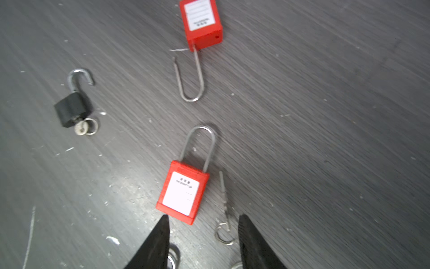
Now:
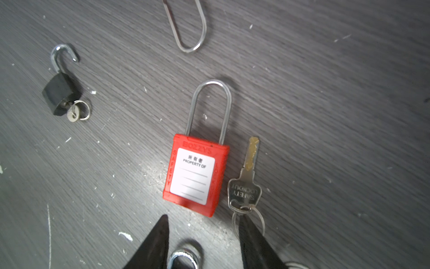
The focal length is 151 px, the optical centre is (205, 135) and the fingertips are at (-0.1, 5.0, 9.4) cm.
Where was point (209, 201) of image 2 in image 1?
[191, 213]
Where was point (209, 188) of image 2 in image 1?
[193, 203]
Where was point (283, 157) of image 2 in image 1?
[245, 185]
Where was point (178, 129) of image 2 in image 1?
[172, 155]
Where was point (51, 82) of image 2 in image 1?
[66, 98]
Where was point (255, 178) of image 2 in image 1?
[225, 199]
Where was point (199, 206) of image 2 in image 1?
[183, 217]
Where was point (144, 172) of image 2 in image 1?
[139, 186]
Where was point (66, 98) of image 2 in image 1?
[78, 114]
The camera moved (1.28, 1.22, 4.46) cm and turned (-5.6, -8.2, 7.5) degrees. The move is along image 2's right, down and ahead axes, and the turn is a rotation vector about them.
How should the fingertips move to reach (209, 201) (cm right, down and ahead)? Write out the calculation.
Match in image 1: (191, 213)
Lens distortion: small, but non-square pixels can throw off triangulation
Depth by eye ≈ 9.9 cm
Right of the camera ≈ 0.3 cm
Down from the camera ≈ 4.1 cm
Offset = (right, down, depth) - fingertips = (0.3, 4.1, 9.9) - (-0.1, 5.0, 9.4) = (0.4, -0.9, 0.5) cm
Is that point where the fingertips would close? maybe
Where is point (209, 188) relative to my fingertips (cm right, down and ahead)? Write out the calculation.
Match in image 1: (193, 203)
Lens distortion: small, but non-square pixels can throw off triangulation
Depth by eye ≈ 9.9 cm
Right of the camera ≈ 0.3 cm
Down from the camera ≈ 3.2 cm
Offset = (right, down, depth) - fingertips = (0.3, 3.2, 9.9) - (-0.1, 5.0, 9.4) = (0.4, -1.8, 0.5) cm
Is that point where the fingertips would close? maybe
